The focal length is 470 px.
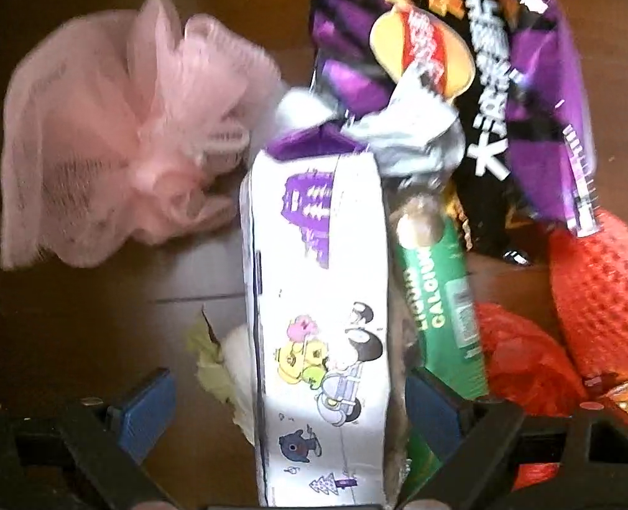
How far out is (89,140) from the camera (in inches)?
7.09

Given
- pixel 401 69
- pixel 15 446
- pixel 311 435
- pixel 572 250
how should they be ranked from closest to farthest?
pixel 15 446 < pixel 311 435 < pixel 572 250 < pixel 401 69

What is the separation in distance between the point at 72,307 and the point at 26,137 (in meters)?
0.139

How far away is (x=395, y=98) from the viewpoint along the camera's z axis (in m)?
0.226

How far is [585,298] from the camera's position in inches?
8.26

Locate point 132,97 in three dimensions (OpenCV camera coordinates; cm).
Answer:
(-7.9, -7.0, 18.5)

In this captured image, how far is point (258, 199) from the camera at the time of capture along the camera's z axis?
183 millimetres

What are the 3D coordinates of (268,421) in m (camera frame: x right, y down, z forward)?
(-0.017, 0.063, 0.168)

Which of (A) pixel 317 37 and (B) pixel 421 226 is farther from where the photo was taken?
(A) pixel 317 37

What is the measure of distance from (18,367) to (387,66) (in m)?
0.311

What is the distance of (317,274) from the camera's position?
0.172 meters

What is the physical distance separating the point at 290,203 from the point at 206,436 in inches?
6.62

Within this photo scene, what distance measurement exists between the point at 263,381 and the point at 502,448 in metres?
0.107

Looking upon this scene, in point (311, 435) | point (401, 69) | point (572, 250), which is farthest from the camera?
point (401, 69)

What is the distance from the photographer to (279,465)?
0.549 feet

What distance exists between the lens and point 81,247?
20.6 cm

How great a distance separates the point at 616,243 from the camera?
0.194m

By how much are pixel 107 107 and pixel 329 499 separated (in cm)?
18.6

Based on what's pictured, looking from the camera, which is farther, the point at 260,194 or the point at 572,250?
the point at 572,250

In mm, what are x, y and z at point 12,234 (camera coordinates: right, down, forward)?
(-131, -10, 172)

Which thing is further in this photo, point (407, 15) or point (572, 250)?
point (407, 15)

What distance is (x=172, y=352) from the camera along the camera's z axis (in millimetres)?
273

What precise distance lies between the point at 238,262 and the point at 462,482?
0.228 metres
